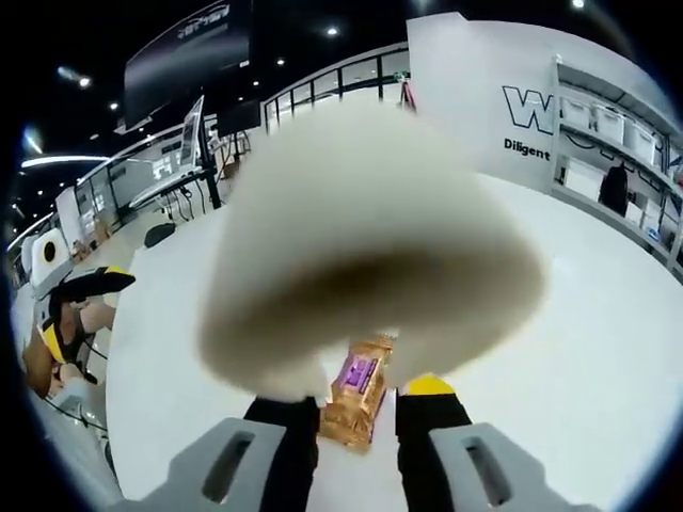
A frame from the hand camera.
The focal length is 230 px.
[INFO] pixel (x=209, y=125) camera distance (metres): 3.66
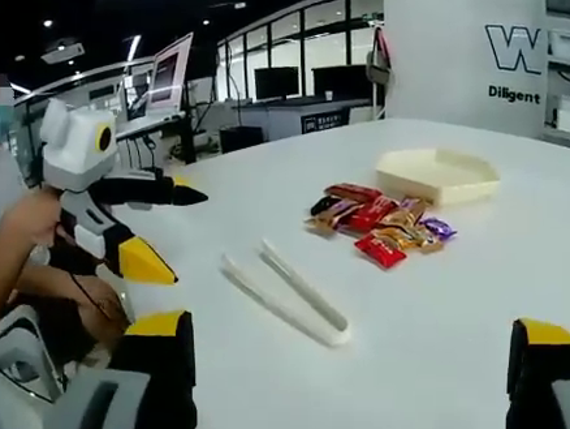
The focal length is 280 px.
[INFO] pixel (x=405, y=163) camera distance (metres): 0.46
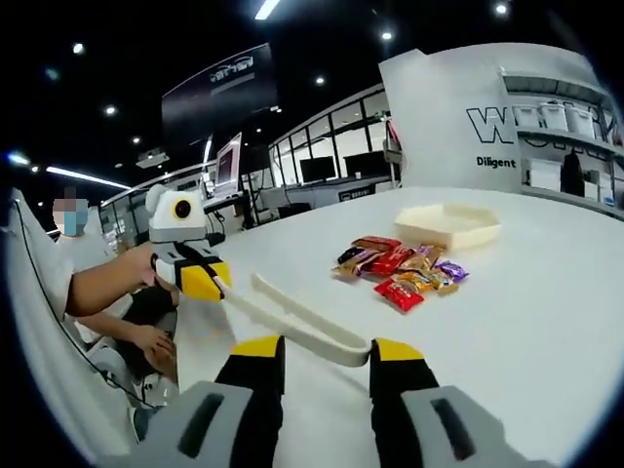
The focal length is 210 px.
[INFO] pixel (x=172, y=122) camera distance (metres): 0.63
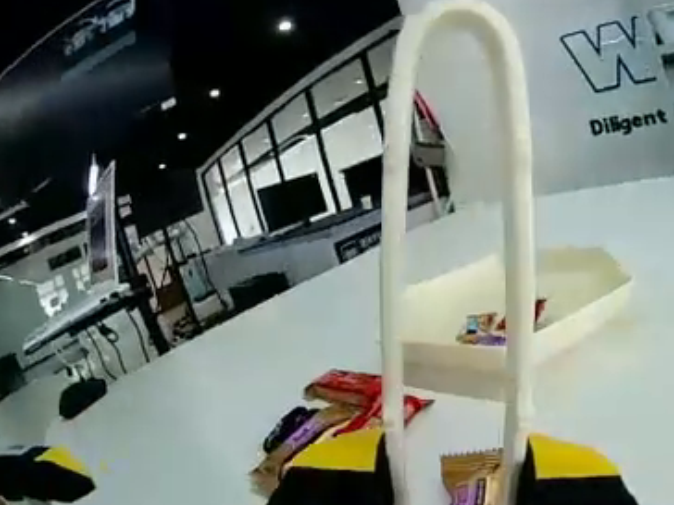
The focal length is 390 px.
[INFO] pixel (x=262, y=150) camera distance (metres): 5.18
